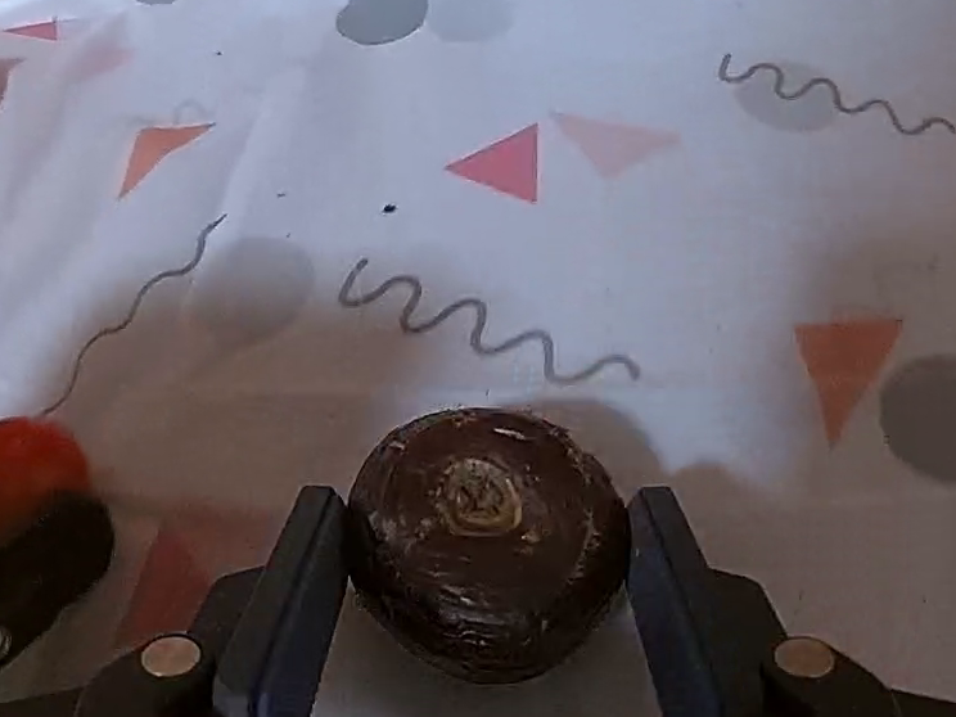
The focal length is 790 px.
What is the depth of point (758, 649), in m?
0.08
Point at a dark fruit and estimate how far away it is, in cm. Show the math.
Location: (483, 536)
Endpoints: (390, 632), (576, 447)
Span in pixels = sqrt((576 - 390)^2 + (632 - 447)^2) = 262 px
True span: about 3.8 cm
Depth = focal length * true span / span in pixels = 790 * 3.8 / 262 = 11.5 cm
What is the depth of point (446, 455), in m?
0.11
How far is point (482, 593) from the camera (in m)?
0.10
